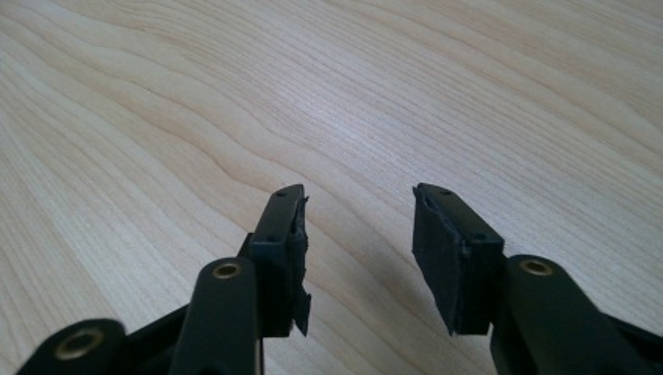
1. I want to know how far the spot at pixel (387, 210) is from the camera.
13.6 cm
2. For the log: distance between the spot at pixel (496, 177) and the spot at pixel (139, 160)?
15.8 cm
3. Seen from the camera, which is farther off, the spot at pixel (238, 203) or the spot at pixel (32, 24)?
the spot at pixel (32, 24)
4. How far does the spot at pixel (496, 177) lie from the point of view of this shot?
13.6 cm
5. distance camera the spot at pixel (139, 160)
15.9 cm
6. what is distance of the spot at pixel (401, 108) to the camera
15.3 cm
7. Please report the distance between the lens and the spot at pixel (85, 78).
18.3 cm
8. Estimate the distance that separates the spot at pixel (387, 210) and the spot at pixel (85, 78).
17.7 cm
